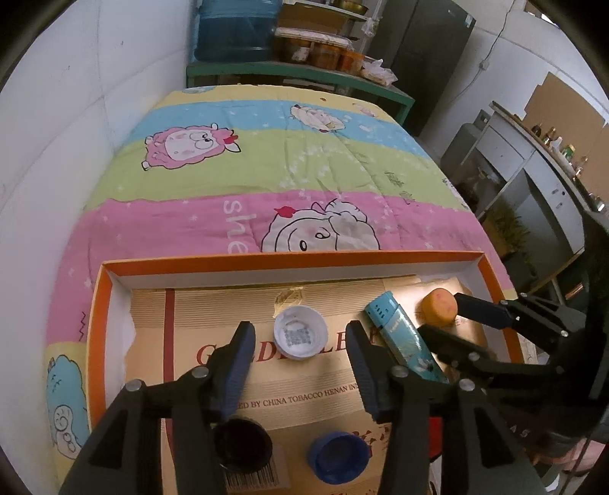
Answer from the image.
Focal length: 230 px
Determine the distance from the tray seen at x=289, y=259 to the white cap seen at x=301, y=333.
Roughly 4.2 centimeters in a straight line.
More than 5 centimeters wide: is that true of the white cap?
Nope.
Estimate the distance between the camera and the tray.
Looks like 12.7 centimeters.
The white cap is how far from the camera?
Close to 12.7 centimeters.
